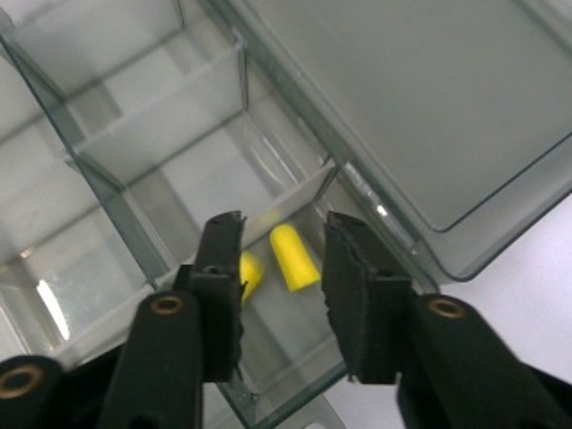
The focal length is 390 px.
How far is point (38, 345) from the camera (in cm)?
14.6
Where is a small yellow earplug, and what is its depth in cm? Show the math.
Pixel: (301, 274)
Endpoints: (282, 226), (305, 286)
Apparent size = √((305 − 282)² + (286 − 226)²) = 64 px
Real size ≈ 2.3 cm
Distance from the camera = focal length × real size / apparent size = 390 × 2.3 / 64 = 14.0 cm
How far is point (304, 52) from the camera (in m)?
0.164
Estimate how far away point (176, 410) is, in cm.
4.6
